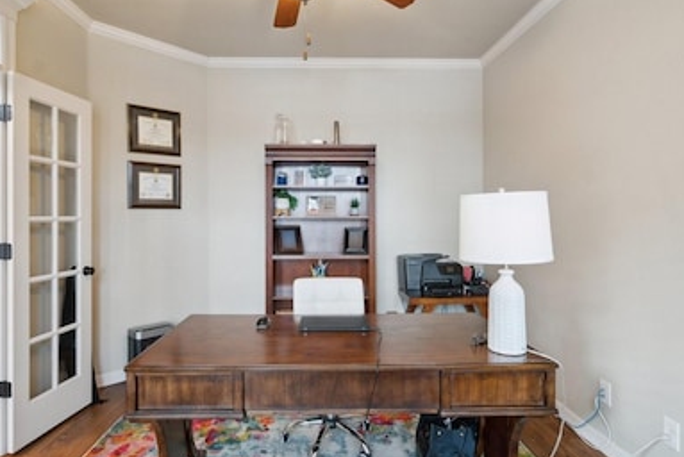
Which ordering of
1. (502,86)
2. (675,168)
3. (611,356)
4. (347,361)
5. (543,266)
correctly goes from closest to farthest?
(347,361) → (675,168) → (611,356) → (543,266) → (502,86)

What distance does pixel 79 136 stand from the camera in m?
2.58

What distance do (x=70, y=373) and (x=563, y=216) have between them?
320 centimetres

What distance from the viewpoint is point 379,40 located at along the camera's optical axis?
9.98ft

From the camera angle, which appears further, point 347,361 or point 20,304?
point 20,304

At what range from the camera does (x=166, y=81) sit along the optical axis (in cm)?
319

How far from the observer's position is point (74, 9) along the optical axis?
2.62 meters

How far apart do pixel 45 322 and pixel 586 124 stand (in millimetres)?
3306

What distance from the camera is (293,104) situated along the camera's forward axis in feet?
11.4

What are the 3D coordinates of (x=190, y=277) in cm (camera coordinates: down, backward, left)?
(40, -337, 126)

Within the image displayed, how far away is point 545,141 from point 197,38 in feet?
8.61

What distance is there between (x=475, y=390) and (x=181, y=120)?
297 cm

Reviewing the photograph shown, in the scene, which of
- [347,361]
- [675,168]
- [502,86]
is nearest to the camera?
[347,361]

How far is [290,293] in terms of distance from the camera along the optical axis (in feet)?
11.5

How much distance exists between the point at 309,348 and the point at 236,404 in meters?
0.31

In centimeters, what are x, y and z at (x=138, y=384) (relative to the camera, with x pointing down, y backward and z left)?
(51, -135, 67)

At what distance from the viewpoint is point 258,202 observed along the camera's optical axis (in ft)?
11.5

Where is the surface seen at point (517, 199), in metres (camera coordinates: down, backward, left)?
(-0.10, -1.32, -0.59)

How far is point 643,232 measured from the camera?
1.79 meters

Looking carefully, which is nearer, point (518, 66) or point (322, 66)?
point (518, 66)

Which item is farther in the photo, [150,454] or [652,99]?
[150,454]

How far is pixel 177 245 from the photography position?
3297 mm

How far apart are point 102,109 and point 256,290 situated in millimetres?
1820
